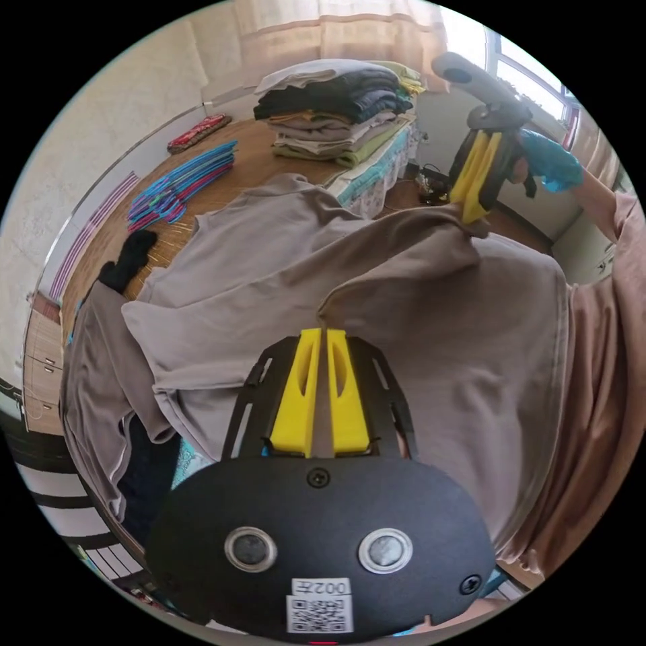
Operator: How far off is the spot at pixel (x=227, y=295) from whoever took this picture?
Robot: About 10.2 inches
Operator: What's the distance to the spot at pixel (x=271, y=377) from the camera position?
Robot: About 3.4 inches
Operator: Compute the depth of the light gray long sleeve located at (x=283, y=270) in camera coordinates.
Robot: About 10.2 inches
